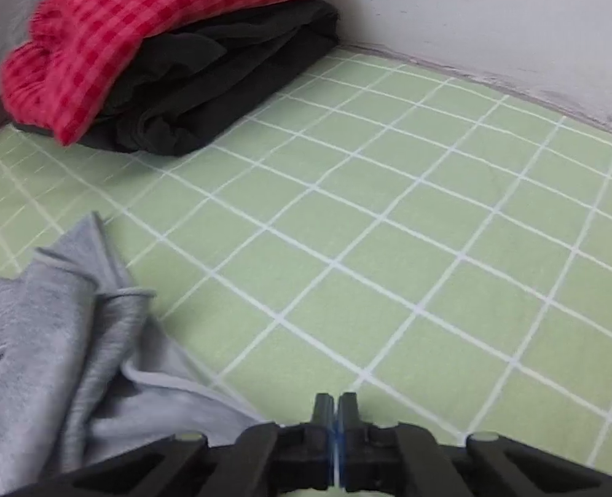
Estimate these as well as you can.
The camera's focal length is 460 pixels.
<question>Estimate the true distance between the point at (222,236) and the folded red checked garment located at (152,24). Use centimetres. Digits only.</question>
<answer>13.9</answer>
